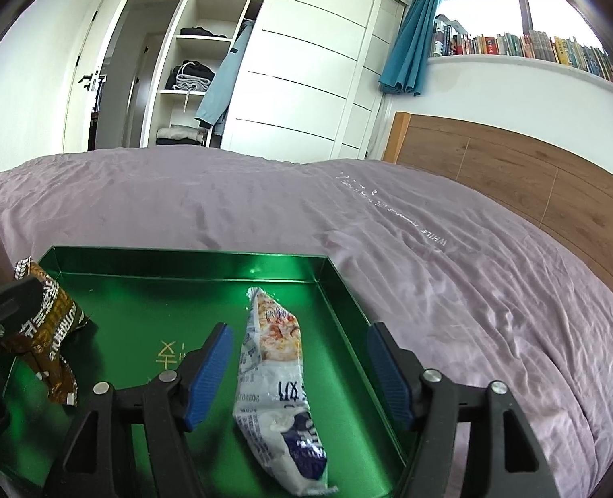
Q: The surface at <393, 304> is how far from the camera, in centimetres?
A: roughly 23.9 cm
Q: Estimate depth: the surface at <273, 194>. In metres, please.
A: roughly 0.479 m
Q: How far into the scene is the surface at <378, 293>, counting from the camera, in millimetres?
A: roughly 246 mm
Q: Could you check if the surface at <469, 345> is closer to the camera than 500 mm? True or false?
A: true
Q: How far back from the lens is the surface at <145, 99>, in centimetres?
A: roughly 233.2 cm
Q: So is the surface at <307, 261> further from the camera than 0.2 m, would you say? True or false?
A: true
